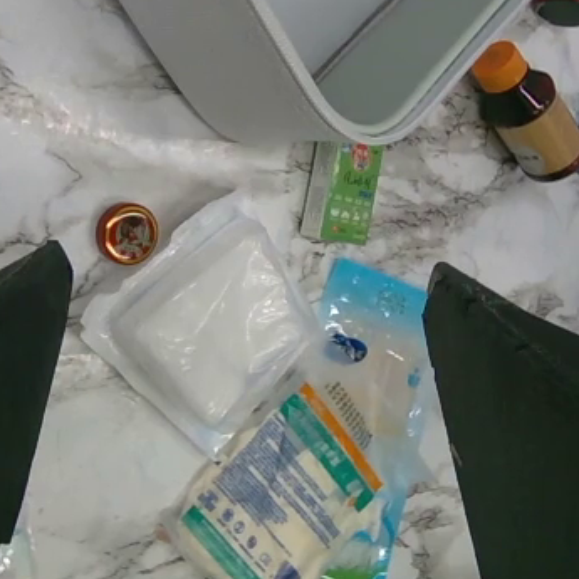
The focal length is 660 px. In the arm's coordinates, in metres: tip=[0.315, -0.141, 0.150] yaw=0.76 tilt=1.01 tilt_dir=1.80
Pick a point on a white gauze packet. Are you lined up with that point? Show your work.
White gauze packet: pixel (202, 329)
Where the gripper would land if lowered straight down: (30, 228)
Offset right in the picture ≈ 0.063 m
Offset up in the picture ≈ -0.045 m
Picture right, in the arm's axes = (cos(yaw), sin(yaw)) = (cos(0.76), sin(0.76)) = (0.725, 0.689)
Picture up, in the arm's axes = (-sin(yaw), cos(yaw)) = (-0.689, 0.725)
Move = offset right × picture right + offset up × picture up = 0.063 × (0.725, 0.689) + (-0.045) × (-0.689, 0.725) = (0.077, 0.011) m
Goal = tip + move = (0.315, -0.141) + (0.077, 0.011) = (0.392, -0.130) m
Length of the move = √(0.077² + 0.011²) = 0.078 m
Lined up (within 0.02 m)? 0.078 ≥ 0.02, so no
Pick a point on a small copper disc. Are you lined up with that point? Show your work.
Small copper disc: pixel (128, 229)
Where the gripper would land if lowered straight down: (30, 228)
Offset right in the picture ≈ 0.039 m
Offset up in the picture ≈ -0.003 m
Picture right, in the arm's axes = (cos(yaw), sin(yaw)) = (cos(0.76), sin(0.76)) = (0.725, 0.689)
Picture up, in the arm's axes = (-sin(yaw), cos(yaw)) = (-0.689, 0.725)
Move = offset right × picture right + offset up × picture up = 0.039 × (0.725, 0.689) + (-0.003) × (-0.689, 0.725) = (0.030, 0.025) m
Goal = tip + move = (0.315, -0.141) + (0.030, 0.025) = (0.345, -0.116) m
Length of the move = √(0.030² + 0.025²) = 0.039 m
Lined up (within 0.02 m)? 0.039 ≥ 0.02, so no
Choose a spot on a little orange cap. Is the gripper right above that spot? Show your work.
Little orange cap: pixel (500, 67)
Where the gripper would land if lowered straight down: (30, 228)
Offset right in the picture ≈ 0.267 m
Offset up in the picture ≈ 0.080 m
Picture right, in the arm's axes = (cos(yaw), sin(yaw)) = (cos(0.76), sin(0.76)) = (0.725, 0.689)
Picture up, in the arm's axes = (-sin(yaw), cos(yaw)) = (-0.689, 0.725)
Move = offset right × picture right + offset up × picture up = 0.267 × (0.725, 0.689) + 0.080 × (-0.689, 0.725) = (0.138, 0.242) m
Goal = tip + move = (0.315, -0.141) + (0.138, 0.242) = (0.453, 0.101) m
Length of the move = √(0.138² + 0.242²) = 0.279 m
Lined up (within 0.02 m)? 0.279 ≥ 0.02, so no
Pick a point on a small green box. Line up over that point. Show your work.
Small green box: pixel (339, 198)
Where the gripper would land if lowered straight down: (30, 228)
Offset right in the picture ≈ 0.150 m
Offset up in the picture ≈ 0.007 m
Picture right, in the arm's axes = (cos(yaw), sin(yaw)) = (cos(0.76), sin(0.76)) = (0.725, 0.689)
Picture up, in the arm's axes = (-sin(yaw), cos(yaw)) = (-0.689, 0.725)
Move = offset right × picture right + offset up × picture up = 0.150 × (0.725, 0.689) + 0.007 × (-0.689, 0.725) = (0.104, 0.108) m
Goal = tip + move = (0.315, -0.141) + (0.104, 0.108) = (0.419, -0.033) m
Length of the move = √(0.104² + 0.108²) = 0.150 m
Lined up to begin with (within 0.02 m)? 0.150 ≥ 0.02, so no
